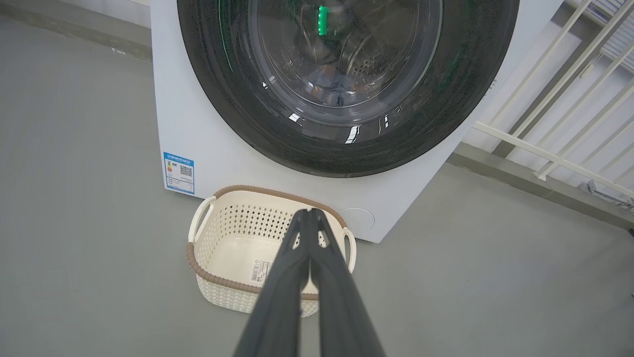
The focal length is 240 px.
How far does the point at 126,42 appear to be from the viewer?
0.872 metres

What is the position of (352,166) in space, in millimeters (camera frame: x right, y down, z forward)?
(68, -12, 442)

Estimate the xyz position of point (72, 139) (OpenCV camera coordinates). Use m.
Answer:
(-0.607, -0.087, 0.573)

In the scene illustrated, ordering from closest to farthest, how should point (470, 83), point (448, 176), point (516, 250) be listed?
point (470, 83) < point (516, 250) < point (448, 176)

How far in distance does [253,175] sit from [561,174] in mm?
1695

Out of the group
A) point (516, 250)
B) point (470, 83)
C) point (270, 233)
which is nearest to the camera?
point (470, 83)

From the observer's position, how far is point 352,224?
1.966 ft

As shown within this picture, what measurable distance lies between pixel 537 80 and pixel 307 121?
49.75 inches

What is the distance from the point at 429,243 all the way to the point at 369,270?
0.823 ft

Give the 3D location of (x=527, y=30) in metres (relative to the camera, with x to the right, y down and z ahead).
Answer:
(0.311, -0.211, 0.335)

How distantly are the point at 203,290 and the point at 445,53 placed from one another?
0.526 meters

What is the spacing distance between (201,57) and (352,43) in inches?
9.13

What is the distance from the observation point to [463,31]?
317mm

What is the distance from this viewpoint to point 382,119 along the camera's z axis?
409 mm

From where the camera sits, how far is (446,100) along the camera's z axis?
0.367m

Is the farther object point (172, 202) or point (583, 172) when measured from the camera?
point (583, 172)

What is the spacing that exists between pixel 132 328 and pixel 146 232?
0.182 meters

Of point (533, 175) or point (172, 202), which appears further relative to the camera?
point (533, 175)

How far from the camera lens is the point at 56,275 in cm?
37.9

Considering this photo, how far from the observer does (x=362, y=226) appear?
0.603 metres

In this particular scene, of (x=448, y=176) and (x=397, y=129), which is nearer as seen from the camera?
(x=397, y=129)

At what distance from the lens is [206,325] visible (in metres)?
0.398

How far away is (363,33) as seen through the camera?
0.373 meters
